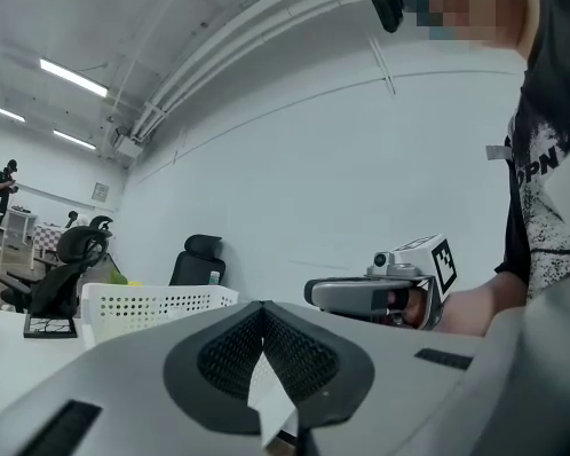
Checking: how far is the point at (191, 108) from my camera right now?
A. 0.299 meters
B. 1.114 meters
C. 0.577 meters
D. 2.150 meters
D. 2.150 meters
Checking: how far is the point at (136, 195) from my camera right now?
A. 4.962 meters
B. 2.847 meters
B. 2.847 meters
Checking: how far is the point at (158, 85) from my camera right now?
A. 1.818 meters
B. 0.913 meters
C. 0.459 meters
A. 1.818 meters
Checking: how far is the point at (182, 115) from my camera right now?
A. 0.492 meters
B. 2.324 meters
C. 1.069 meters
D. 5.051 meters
B. 2.324 meters
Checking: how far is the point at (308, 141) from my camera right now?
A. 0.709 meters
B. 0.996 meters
B. 0.996 meters
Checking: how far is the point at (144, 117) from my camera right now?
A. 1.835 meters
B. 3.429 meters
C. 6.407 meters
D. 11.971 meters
A. 1.835 meters
